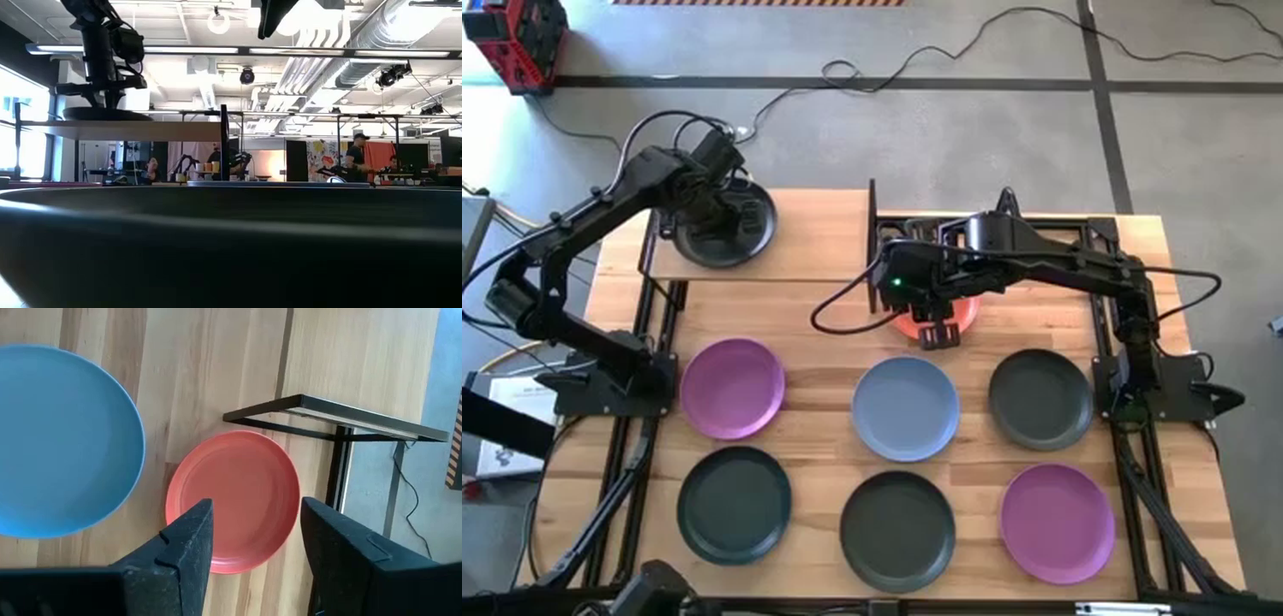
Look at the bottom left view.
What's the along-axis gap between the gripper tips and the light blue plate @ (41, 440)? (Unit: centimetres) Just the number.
20
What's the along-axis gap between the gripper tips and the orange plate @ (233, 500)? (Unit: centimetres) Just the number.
26
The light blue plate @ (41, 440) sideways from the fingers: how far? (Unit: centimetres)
left by 23
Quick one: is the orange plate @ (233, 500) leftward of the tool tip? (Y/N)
Y
